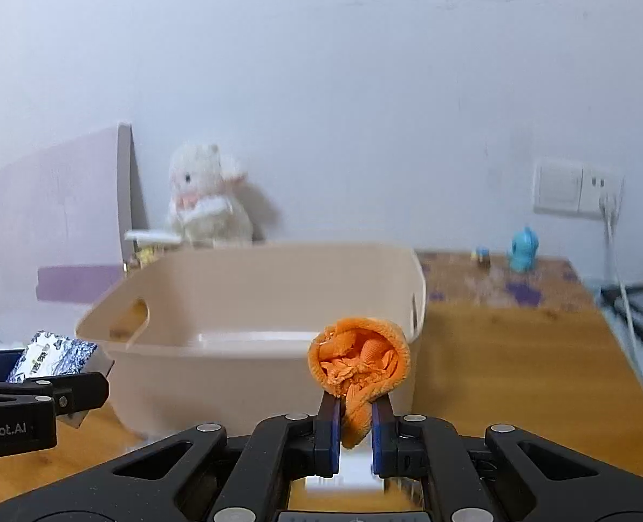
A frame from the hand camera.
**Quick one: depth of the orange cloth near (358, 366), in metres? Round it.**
about 0.12 metres

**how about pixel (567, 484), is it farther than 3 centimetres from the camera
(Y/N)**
Y

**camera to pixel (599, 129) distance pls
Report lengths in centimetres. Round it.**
about 54 centimetres

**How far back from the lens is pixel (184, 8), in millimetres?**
about 631 millimetres

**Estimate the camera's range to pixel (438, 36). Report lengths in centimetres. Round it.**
about 56 centimetres

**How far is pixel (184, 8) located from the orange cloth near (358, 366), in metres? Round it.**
about 0.78 metres

